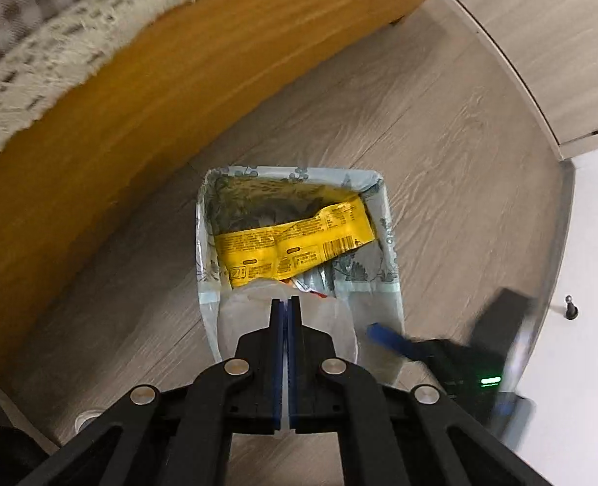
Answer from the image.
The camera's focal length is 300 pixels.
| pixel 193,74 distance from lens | 189 mm |
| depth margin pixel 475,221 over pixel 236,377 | 576 mm |
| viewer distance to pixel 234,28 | 170 mm |
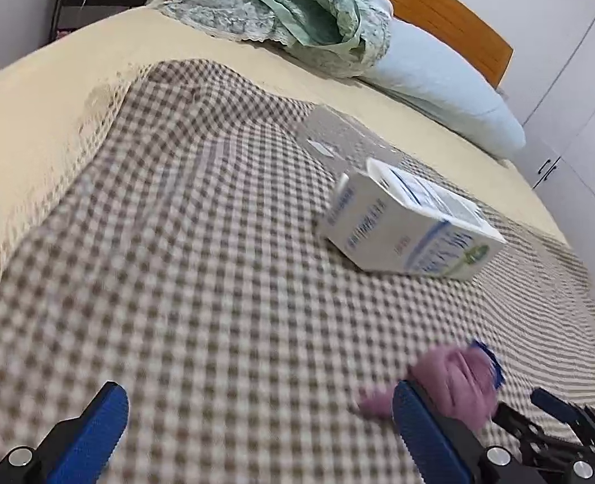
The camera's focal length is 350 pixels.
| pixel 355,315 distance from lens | 261 mm |
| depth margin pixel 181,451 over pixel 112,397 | 52 mm |
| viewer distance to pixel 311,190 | 349 mm |
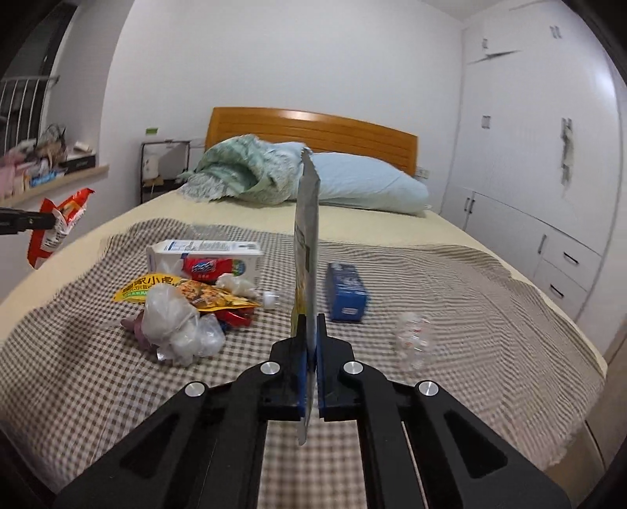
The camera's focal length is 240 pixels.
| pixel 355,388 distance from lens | 74 mm |
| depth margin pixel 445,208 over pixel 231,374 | 1755 mm |
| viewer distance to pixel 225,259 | 407 mm |
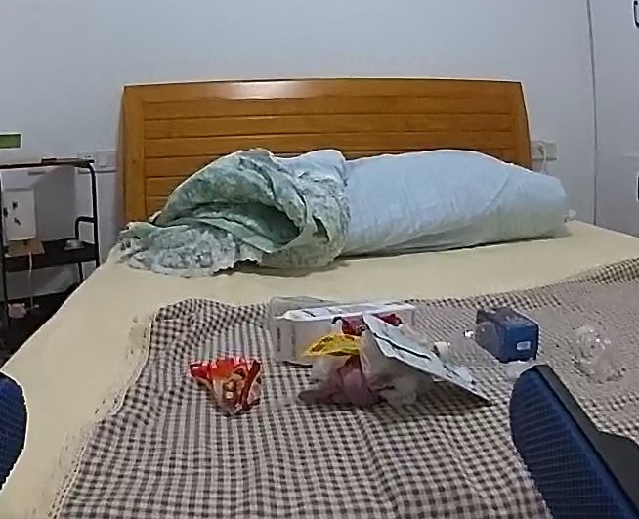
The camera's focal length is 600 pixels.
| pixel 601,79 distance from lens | 2601 mm |
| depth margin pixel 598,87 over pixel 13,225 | 681 mm |
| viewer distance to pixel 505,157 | 2542 mm |
